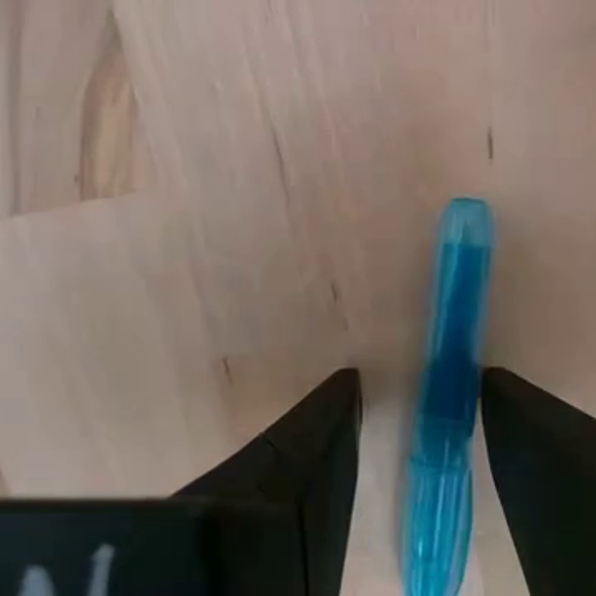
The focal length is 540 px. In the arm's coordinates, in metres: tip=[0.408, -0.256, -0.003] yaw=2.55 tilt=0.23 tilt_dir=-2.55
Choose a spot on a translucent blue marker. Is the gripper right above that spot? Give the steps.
Translucent blue marker: at (449, 363)
Where the gripper would land: (424, 396)
Offset right in the image ≈ 0.003 m
Offset up in the image ≈ 0.008 m
Image right, in the arm's axes = (cos(yaw), sin(yaw)) = (cos(2.55), sin(2.55)) = (-0.830, 0.558)
Image up, in the arm's axes = (-sin(yaw), cos(yaw)) = (-0.558, -0.830)
Move = offset right × image right + offset up × image up = 0.003 × (-0.830, 0.558) + 0.008 × (-0.558, -0.830) = (-0.007, -0.005) m
Goal = tip + move = (0.408, -0.256) + (-0.007, -0.005) = (0.401, -0.261) m
Length of the move = √((-0.007)² + (-0.005)²) = 0.009 m
Lined up (within 0.02 m)? 0.009 < 0.02, so yes
